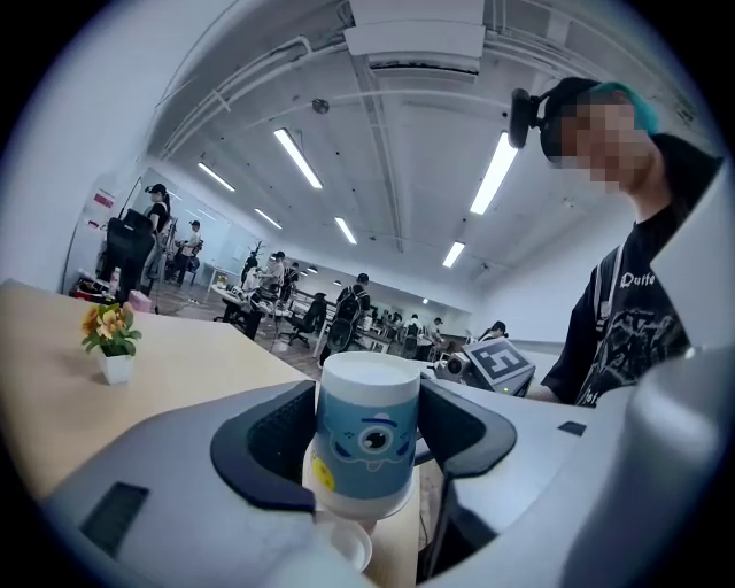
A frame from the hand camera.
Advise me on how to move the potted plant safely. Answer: Grip it gently by its white pot, keeping it upright and avoiding the petals and leaves.
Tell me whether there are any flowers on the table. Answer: Yes, there is a small bunch of orange and yellow flowers in a white pot on the table.
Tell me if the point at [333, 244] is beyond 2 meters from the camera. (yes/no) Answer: Yes
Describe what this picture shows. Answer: A gripper holds a blue and white cup with a cartoon eye on it above a wooden table, in a large bright room where several people are standing and working.
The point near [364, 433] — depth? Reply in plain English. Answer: Somewhere near 0.08 meters.
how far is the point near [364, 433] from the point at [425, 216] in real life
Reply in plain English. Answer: Roughly 4.13 meters in a straight line.
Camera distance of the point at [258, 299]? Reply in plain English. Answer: Its depth is about 1.51 meters.
